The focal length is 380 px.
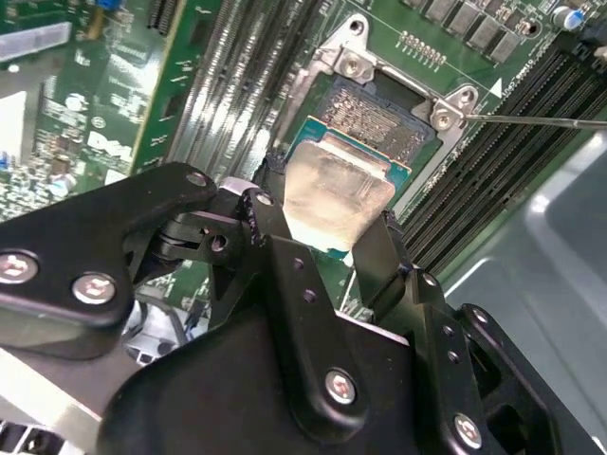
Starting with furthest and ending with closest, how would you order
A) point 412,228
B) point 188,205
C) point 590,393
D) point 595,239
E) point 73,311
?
point 412,228
point 595,239
point 590,393
point 188,205
point 73,311

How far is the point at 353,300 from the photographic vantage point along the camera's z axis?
0.765 feet

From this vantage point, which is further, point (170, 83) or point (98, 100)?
point (98, 100)

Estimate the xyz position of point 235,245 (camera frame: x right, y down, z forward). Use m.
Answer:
(-0.019, 0.006, 0.106)

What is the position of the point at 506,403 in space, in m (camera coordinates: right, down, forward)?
(0.049, 0.043, 0.090)

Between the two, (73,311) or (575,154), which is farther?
(575,154)

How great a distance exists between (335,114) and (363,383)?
4.78 inches

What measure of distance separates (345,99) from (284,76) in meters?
0.03

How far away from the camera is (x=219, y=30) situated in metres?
0.14

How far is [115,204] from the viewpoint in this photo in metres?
0.08

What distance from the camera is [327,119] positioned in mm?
162

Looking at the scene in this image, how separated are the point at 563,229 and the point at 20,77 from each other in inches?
8.61

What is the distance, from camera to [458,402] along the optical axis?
0.236 feet

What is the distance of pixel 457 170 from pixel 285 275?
0.419 ft

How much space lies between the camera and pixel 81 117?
6.62 inches

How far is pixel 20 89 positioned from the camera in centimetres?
11.9

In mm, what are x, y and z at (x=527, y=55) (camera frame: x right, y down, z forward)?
(91, -69, 150)

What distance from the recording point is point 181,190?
9.7cm

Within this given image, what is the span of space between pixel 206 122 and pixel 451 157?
11.4cm

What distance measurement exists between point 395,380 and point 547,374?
0.11m

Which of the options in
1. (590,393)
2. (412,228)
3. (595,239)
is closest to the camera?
(590,393)

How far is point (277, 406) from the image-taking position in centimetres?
6.1
